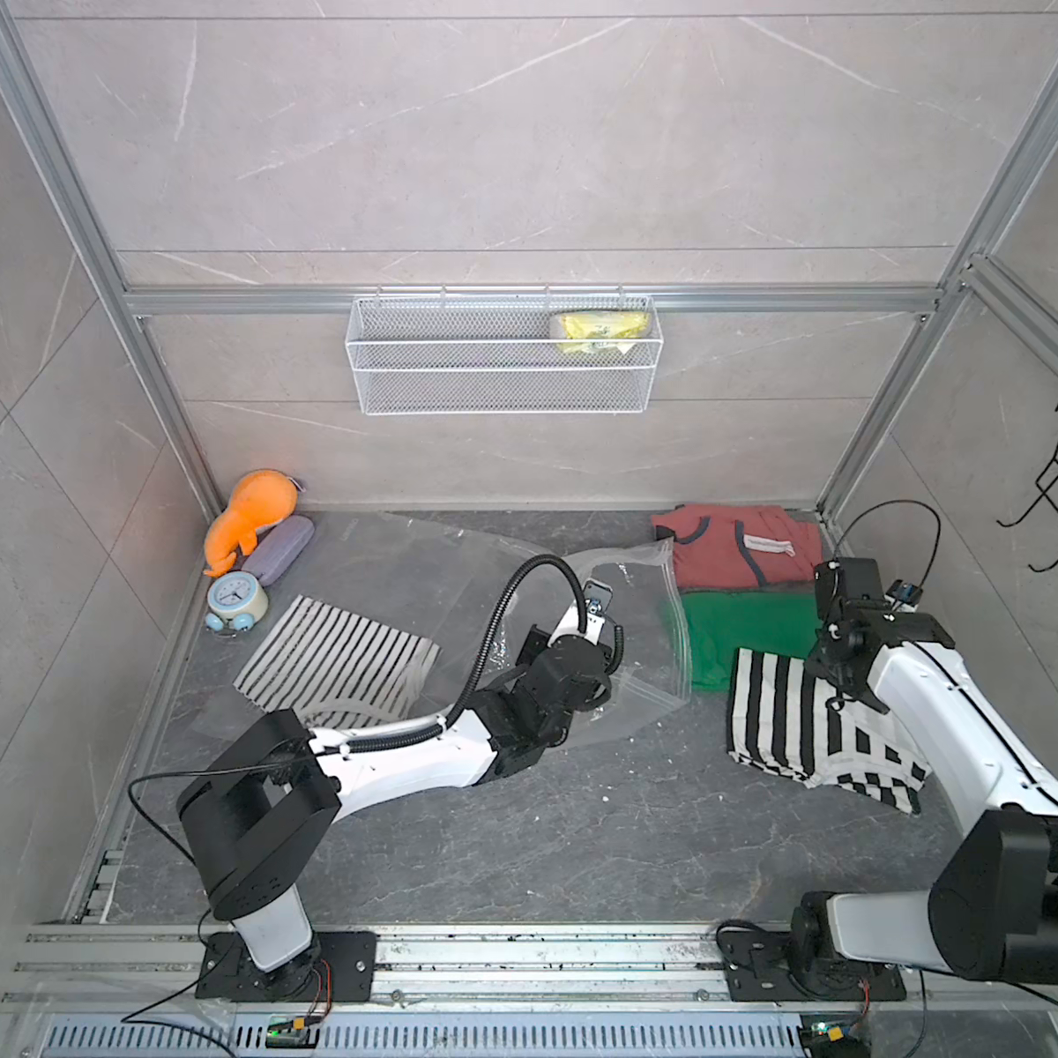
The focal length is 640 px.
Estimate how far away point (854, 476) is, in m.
1.185
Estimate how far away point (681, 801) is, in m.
0.875
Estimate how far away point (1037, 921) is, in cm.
42.0
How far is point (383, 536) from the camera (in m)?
1.186
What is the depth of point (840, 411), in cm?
111.0
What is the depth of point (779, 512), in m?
1.220
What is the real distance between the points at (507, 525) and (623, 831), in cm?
58.0
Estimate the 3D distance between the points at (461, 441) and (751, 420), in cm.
50.8
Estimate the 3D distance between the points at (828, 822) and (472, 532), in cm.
71.5
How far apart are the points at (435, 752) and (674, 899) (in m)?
0.452
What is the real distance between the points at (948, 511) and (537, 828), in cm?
77.8
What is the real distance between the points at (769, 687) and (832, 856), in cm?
23.9
